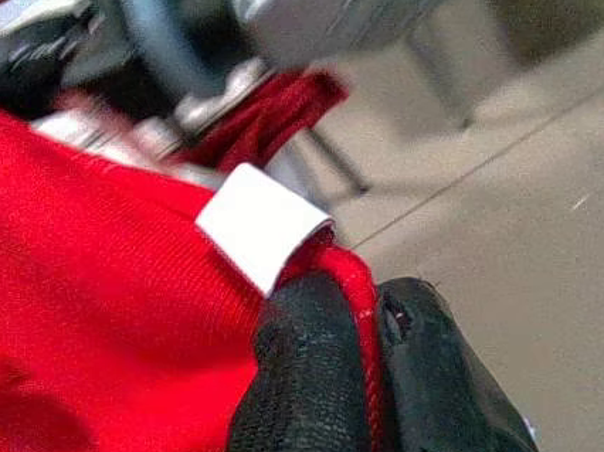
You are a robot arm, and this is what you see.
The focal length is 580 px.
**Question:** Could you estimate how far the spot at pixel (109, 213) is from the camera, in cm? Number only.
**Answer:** 11.8

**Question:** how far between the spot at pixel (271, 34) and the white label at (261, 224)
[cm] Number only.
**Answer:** 12.1

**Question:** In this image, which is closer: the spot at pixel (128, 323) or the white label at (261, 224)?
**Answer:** white label at (261, 224)

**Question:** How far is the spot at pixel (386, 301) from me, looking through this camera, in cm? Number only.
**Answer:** 8.0

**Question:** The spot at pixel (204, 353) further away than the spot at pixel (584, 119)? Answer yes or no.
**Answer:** no

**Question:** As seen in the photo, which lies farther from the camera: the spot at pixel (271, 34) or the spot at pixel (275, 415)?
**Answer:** spot at pixel (271, 34)

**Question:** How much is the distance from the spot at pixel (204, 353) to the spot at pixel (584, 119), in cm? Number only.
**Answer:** 98.3

